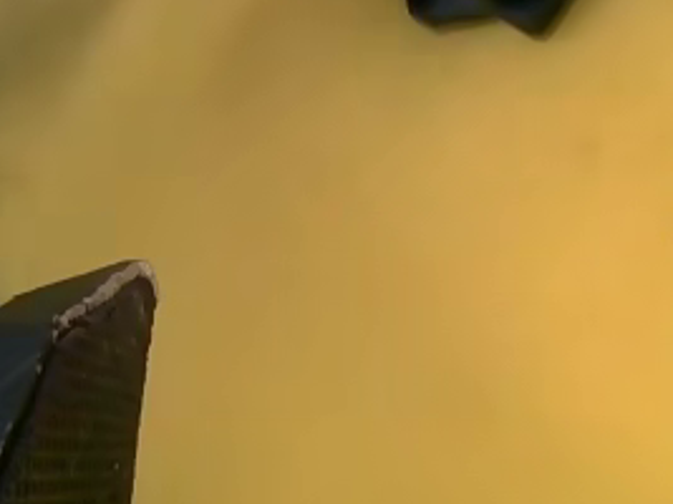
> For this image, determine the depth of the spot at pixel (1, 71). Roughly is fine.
Approximately 0.33 m.
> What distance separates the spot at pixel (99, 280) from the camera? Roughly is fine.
Approximately 0.09 m.
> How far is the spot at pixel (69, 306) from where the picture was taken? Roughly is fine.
Approximately 0.08 m.
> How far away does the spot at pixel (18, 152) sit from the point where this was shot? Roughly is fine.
Approximately 0.32 m.
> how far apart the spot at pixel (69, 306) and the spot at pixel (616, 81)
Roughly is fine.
Approximately 0.12 m.
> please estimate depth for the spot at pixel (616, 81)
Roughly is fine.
Approximately 0.17 m.
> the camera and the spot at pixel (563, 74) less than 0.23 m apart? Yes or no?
Yes.
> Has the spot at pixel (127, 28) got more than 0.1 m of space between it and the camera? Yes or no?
Yes.
